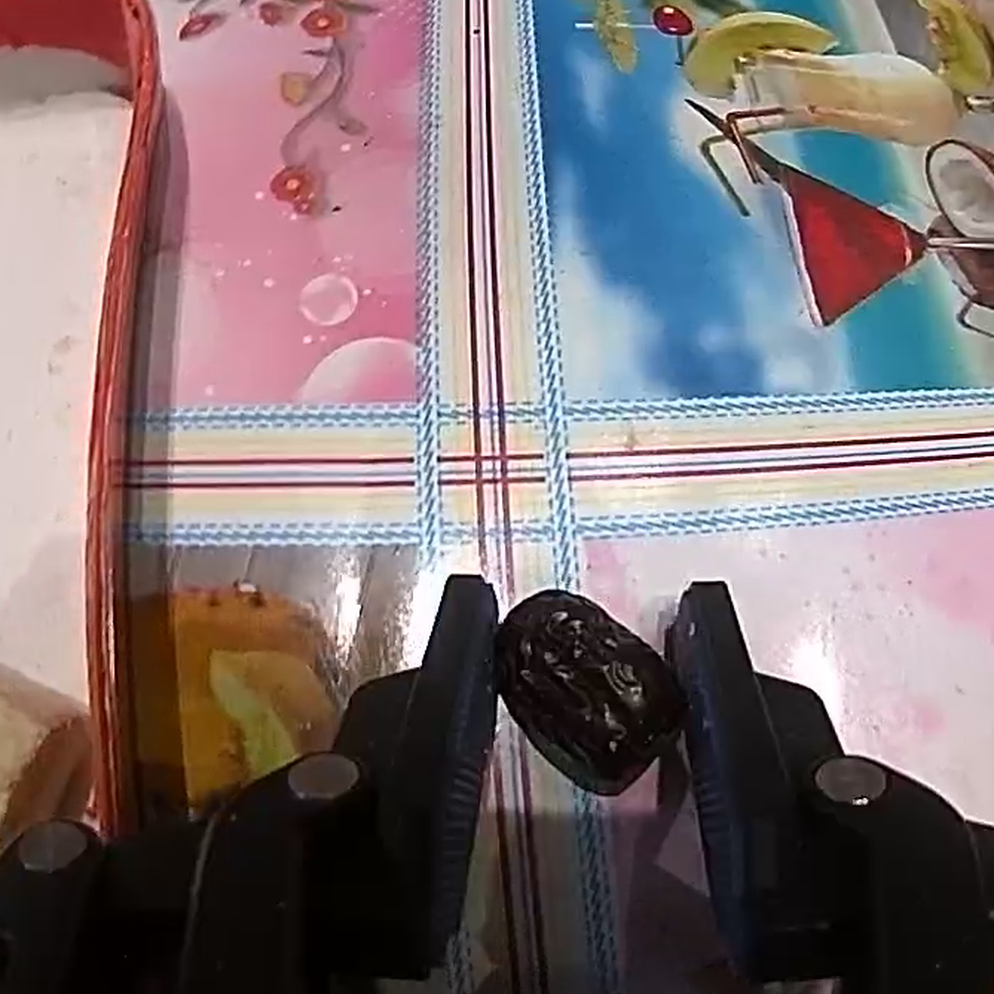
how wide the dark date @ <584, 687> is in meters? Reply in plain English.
0.026 m
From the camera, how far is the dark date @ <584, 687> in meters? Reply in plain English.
Close to 0.110 m.
